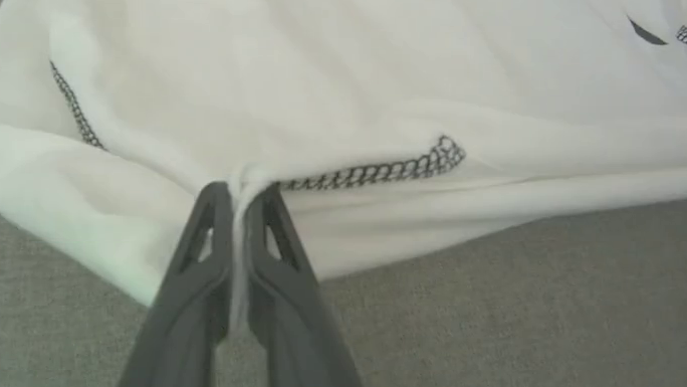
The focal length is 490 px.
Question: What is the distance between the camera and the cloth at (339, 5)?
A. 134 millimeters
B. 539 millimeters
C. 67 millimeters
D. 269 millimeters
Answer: D

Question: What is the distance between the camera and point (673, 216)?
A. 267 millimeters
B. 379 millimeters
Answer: A

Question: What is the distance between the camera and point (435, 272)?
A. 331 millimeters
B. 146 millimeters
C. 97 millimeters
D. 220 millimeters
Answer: D

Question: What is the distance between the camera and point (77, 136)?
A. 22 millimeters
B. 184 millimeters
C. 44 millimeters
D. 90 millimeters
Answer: B

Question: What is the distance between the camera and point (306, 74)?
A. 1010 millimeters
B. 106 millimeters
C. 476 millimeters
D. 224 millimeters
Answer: D

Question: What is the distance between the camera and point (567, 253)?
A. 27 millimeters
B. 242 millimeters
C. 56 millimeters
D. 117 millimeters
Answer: B

